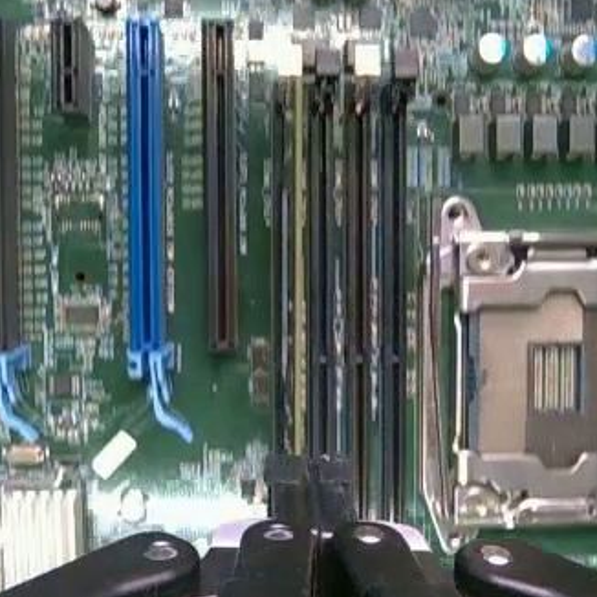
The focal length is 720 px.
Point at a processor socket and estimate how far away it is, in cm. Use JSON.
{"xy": [561, 429], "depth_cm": 20.5}
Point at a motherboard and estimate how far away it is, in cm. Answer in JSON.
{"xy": [295, 158], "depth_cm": 20.1}
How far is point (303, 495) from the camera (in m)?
0.134
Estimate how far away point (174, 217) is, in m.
0.204
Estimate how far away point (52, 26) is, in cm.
19.4
